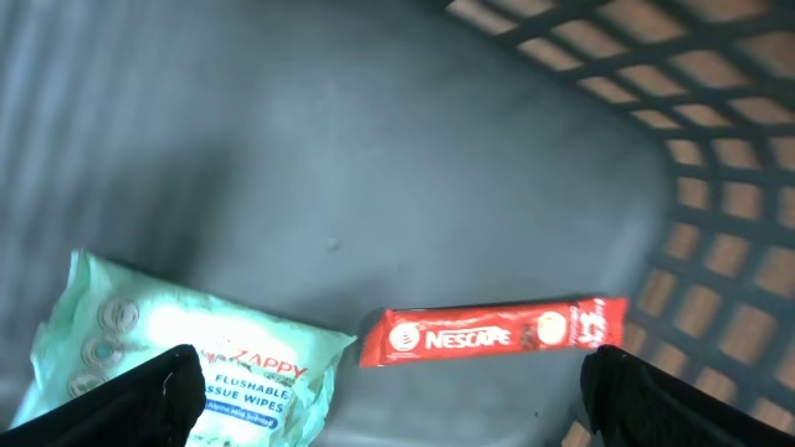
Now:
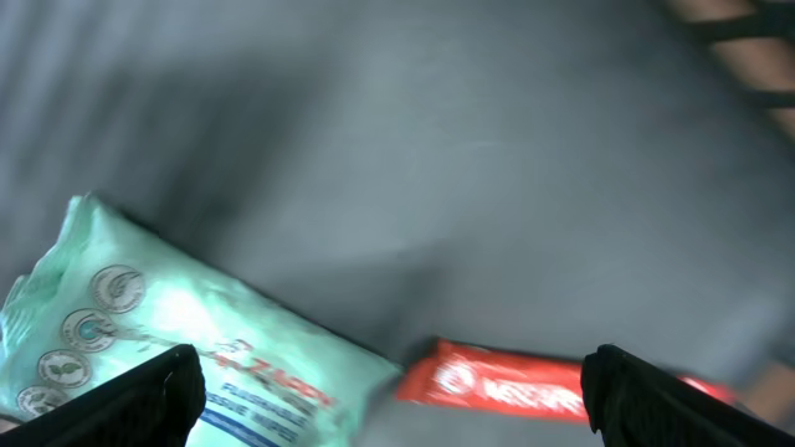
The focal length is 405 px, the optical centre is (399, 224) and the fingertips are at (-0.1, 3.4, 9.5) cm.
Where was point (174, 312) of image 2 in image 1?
[165, 324]
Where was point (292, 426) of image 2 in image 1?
[278, 399]
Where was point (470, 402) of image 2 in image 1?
[419, 354]
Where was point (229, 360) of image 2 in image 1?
[216, 354]
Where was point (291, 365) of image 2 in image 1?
[266, 349]
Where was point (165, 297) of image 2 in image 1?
[156, 315]
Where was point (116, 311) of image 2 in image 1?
[120, 332]
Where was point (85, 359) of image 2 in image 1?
[103, 374]
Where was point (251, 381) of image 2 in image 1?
[237, 368]
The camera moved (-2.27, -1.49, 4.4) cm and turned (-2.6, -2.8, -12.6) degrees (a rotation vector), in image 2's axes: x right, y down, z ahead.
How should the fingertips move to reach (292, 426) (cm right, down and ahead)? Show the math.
Match in image 1: (278, 399)
Lens distortion: small
With the camera's turn undone = (278, 399) rotated by (2.6, 2.8, 12.6) degrees = (269, 348)
Shift in y = 348 - 426 = -78 px
Pixels from centre = 348 - 224 = 124 px
Depth = (focal length * move down - pixels from centre * move ahead) / shift = (405 * (-1.49) - 124 * 4.4) / (-78) = (-603.45 - 545.6) / (-78) = -1149.05 / (-78) = 14.7 cm
Right of the camera = (x - centre x) * depth / focal length = (292 - 399) * 14.7 / 405 = -3.9 cm
Down from the camera = (y - centre y) * depth / focal length = (426 - 224) * 14.7 / 405 = 7.3 cm
From the fingertips = (right, down, depth) - fingertips = (-3.9, 7.3, 14.7) - (-0.1, 3.4, 9.5) = (-3.8, 3.9, 5.2) cm
If I closed now, would that point be between the fingertips? no
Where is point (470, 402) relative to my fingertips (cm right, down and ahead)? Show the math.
Match in image 1: (419, 354)
Lens distortion: small
With the camera's turn undone = (419, 354) rotated by (2.6, 2.8, 12.6) degrees = (412, 338)
Shift in y = 338 - 402 = -64 px
Pixels from centre = 338 - 224 = 114 px
Depth = (focal length * move down - pixels from centre * move ahead) / shift = (405 * (-1.49) - 114 * 4.4) / (-64) = (-603.45 - 501.6) / (-64) = -1105.05 / (-64) = 17.3 cm
Right of the camera = (x - centre x) * depth / focal length = (470 - 399) * 17.3 / 405 = 3.0 cm
Down from the camera = (y - centre y) * depth / focal length = (402 - 224) * 17.3 / 405 = 7.6 cm
From the fingertips = (right, down, depth) - fingertips = (3.0, 7.6, 17.3) - (-0.1, 3.4, 9.5) = (3.1, 4.2, 7.8) cm
If I closed now, would that point be between the fingertips? no
